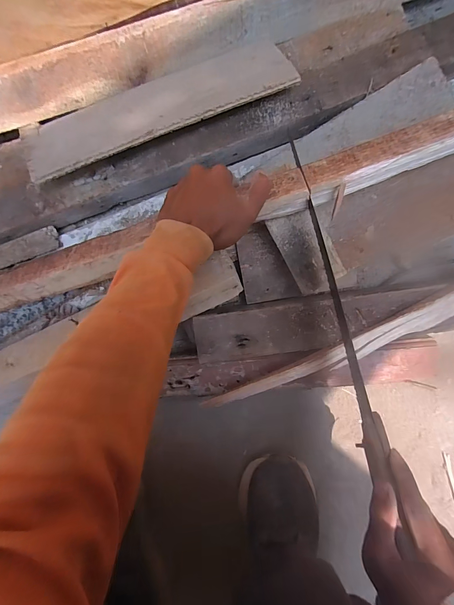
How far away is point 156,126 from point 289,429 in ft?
1.50

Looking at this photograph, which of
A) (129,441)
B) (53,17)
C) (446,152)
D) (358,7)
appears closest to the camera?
(129,441)

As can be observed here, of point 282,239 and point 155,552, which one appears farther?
point 155,552

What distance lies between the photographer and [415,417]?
1.516 feet

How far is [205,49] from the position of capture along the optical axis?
0.39m

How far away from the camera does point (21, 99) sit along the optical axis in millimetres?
373

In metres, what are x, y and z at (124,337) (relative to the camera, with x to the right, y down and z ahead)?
(-0.076, 0.026, 0.224)

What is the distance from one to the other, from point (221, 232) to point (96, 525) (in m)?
0.25

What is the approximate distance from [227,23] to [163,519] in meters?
0.72

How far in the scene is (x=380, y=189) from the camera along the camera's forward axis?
38.3cm

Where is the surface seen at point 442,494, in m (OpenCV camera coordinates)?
(0.331, 0.294, 0.463)

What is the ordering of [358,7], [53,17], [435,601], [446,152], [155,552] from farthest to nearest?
[155,552] → [358,7] → [53,17] → [446,152] → [435,601]

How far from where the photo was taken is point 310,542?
41.5 cm

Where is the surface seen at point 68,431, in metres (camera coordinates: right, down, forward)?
(-0.095, 0.077, 0.181)

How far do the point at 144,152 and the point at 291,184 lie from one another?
198mm

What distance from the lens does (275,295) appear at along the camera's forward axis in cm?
42.5

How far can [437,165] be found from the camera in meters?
0.36

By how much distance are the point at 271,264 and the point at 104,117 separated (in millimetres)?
281

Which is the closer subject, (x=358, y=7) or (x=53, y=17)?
(x=53, y=17)

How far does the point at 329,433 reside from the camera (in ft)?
1.52

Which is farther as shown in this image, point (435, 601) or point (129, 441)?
point (435, 601)

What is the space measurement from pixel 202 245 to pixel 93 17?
0.33 meters

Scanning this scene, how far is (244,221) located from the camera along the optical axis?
1.004ft
